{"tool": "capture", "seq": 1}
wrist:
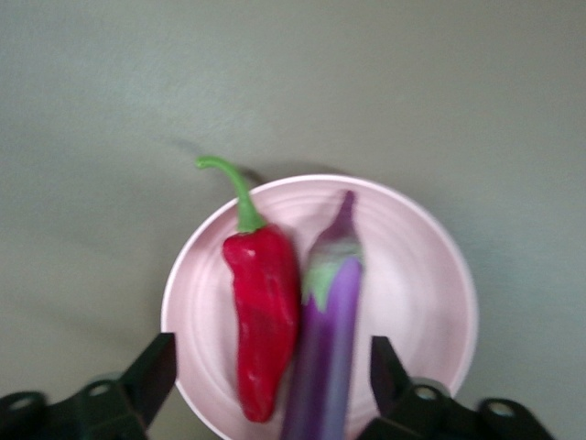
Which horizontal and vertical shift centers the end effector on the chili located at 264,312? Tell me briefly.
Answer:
0.8 centimeters to the left and 0.7 centimeters up.
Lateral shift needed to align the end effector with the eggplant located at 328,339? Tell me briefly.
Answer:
Close to 2.9 centimeters to the right.
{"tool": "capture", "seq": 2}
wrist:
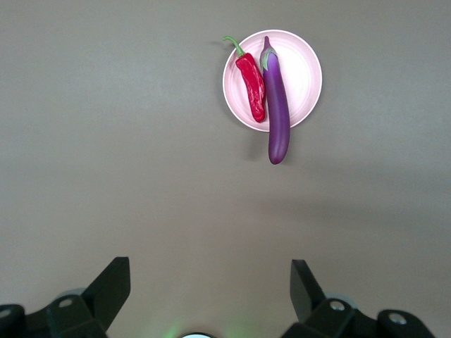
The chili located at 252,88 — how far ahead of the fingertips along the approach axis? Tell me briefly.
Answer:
Still 39.3 centimeters.
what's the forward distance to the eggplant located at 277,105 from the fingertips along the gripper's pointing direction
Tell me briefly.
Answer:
About 37.2 centimeters, forward only.
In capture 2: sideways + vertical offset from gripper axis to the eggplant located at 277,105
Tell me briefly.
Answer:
10.4 centimeters to the right and 15.6 centimeters up, roughly.
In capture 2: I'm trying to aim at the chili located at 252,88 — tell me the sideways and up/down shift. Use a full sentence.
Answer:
The move is 5.9 centimeters to the right and 19.4 centimeters up.
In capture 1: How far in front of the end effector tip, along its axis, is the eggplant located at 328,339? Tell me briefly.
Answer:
3.7 centimeters more.
